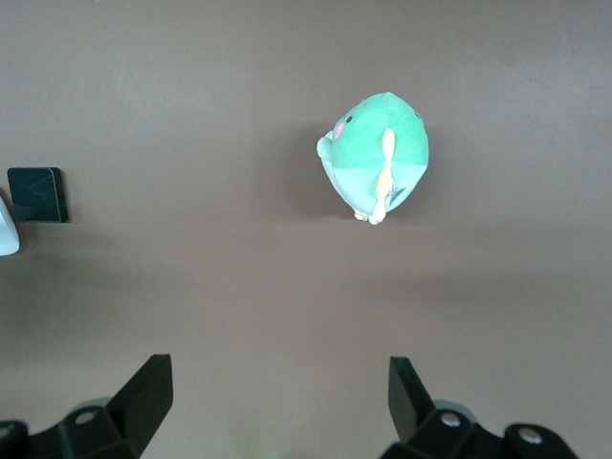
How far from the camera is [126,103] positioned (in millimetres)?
532

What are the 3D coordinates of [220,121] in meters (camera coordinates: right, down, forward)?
(-0.127, -0.158, 0.533)

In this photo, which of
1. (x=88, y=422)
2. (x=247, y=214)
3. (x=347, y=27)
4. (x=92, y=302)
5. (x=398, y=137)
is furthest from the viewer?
(x=92, y=302)

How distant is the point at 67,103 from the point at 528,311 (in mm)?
770

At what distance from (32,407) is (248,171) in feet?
1.931

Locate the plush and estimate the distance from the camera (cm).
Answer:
[378, 158], 36.3 cm

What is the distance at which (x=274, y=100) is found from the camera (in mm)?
524

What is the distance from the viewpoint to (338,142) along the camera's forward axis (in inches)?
15.36

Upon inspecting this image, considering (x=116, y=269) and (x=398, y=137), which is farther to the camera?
(x=116, y=269)

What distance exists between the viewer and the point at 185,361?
0.629 metres

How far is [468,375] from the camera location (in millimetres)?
614

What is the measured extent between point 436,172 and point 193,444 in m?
0.631

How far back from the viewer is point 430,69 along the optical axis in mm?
506

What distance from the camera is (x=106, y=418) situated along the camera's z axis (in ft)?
0.357

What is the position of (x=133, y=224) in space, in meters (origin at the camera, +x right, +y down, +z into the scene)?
(-0.273, -0.011, 0.575)

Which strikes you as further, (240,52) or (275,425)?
(275,425)

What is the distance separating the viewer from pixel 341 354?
2.014ft

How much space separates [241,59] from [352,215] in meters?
0.272
